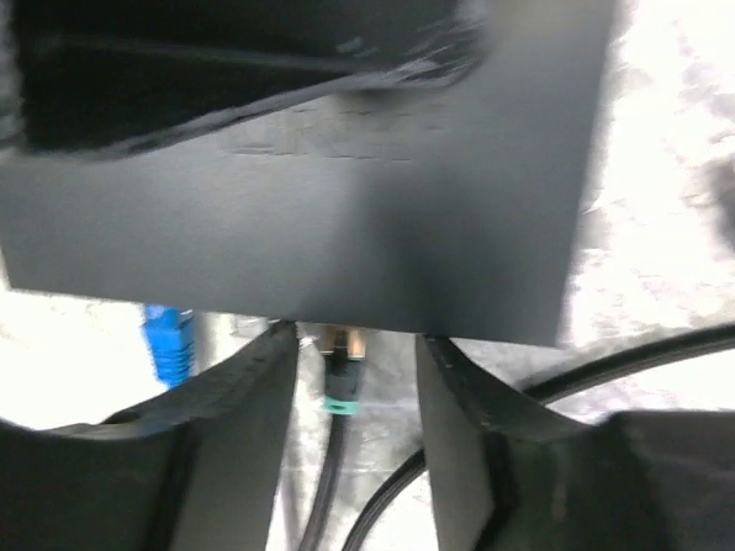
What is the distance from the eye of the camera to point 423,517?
0.183m

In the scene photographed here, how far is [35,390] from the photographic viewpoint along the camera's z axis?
0.194 m

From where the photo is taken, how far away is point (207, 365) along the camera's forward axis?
0.570 feet

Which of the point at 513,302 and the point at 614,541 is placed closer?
the point at 614,541

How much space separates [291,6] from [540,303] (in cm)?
8.6

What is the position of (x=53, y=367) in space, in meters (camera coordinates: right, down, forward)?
(-0.122, 0.036, 0.188)

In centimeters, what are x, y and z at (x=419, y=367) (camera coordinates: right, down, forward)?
(1.3, 2.4, 12.4)

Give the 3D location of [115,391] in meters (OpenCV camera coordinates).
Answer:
(-0.097, 0.045, 0.186)

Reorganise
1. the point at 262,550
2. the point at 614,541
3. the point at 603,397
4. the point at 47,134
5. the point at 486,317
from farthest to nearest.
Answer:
the point at 603,397 > the point at 486,317 > the point at 262,550 > the point at 47,134 > the point at 614,541

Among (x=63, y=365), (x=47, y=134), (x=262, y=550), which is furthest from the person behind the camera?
(x=63, y=365)

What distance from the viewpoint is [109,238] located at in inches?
5.16

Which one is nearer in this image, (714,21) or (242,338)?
(714,21)

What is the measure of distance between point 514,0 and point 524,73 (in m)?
0.014

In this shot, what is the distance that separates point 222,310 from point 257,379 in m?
0.043

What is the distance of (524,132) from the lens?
10.3 cm

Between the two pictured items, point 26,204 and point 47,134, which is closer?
point 47,134

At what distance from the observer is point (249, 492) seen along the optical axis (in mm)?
89

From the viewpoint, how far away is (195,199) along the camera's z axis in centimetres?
12.2

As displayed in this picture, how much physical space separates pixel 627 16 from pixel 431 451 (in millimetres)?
110

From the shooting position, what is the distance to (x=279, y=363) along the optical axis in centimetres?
11.2

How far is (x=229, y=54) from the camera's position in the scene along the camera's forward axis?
6.4cm

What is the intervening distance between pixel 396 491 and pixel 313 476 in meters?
0.032

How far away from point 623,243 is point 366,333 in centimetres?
8.0
